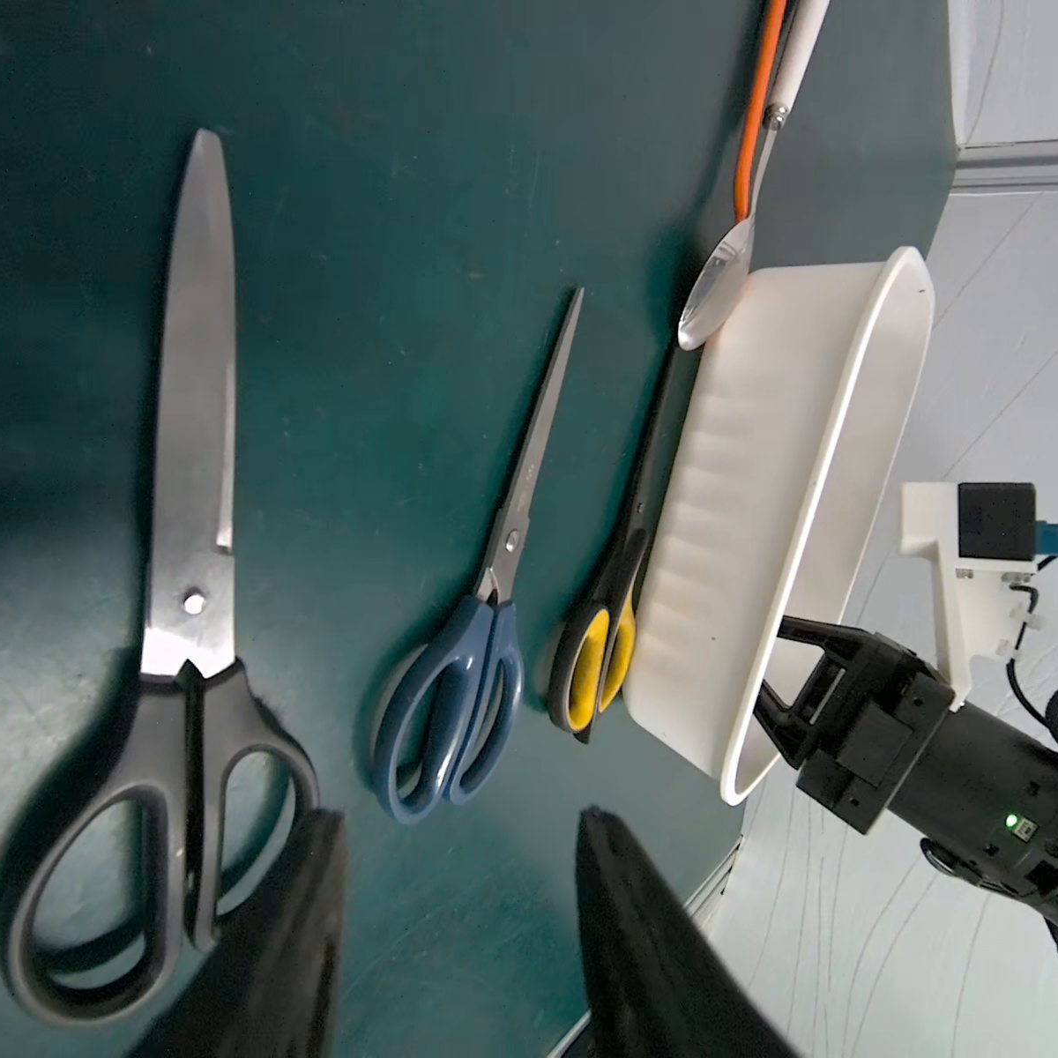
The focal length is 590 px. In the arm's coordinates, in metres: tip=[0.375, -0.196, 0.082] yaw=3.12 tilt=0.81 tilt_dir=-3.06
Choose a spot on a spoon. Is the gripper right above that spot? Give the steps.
Spoon: pixel (720, 282)
Where the gripper would land: (249, 656)
Gap right in the picture ≈ 0.210 m
Gap up in the picture ≈ 0.072 m
Picture right, in the arm's axes = (cos(yaw), sin(yaw)) = (cos(3.12), sin(3.12)) = (-1.000, 0.022)
Picture up, in the arm's axes = (-sin(yaw), cos(yaw)) = (-0.022, -1.000)
Move = gap right * picture right + gap up * picture up = 0.210 * (-1.000, 0.022) + 0.072 * (-0.022, -1.000) = (-0.212, -0.067) m
Target = tip + move = (0.375, -0.196) + (-0.212, -0.067) = (0.163, -0.263) m
Length of the move = sqrt((-0.212)^2 + (-0.067)^2) = 0.222 m
Lined up (within 0.02 m)? 0.222 >= 0.02, so no
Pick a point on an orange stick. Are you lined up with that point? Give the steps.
Orange stick: pixel (756, 117)
Where the gripper would land: (249, 656)
Gap right in the picture ≈ 0.222 m
Gap up in the picture ≈ 0.127 m
Picture right, in the arm's axes = (cos(yaw), sin(yaw)) = (cos(3.12), sin(3.12)) = (-1.000, 0.022)
Picture up, in the arm's axes = (-sin(yaw), cos(yaw)) = (-0.022, -1.000)
Move = gap right * picture right + gap up * picture up = 0.222 * (-1.000, 0.022) + 0.127 * (-0.022, -1.000) = (-0.225, -0.122) m
Target = tip + move = (0.375, -0.196) + (-0.225, -0.122) = (0.150, -0.318) m
Length of the move = sqrt((-0.225)^2 + (-0.122)^2) = 0.256 m
Lined up (within 0.02 m)? 0.256 >= 0.02, so no
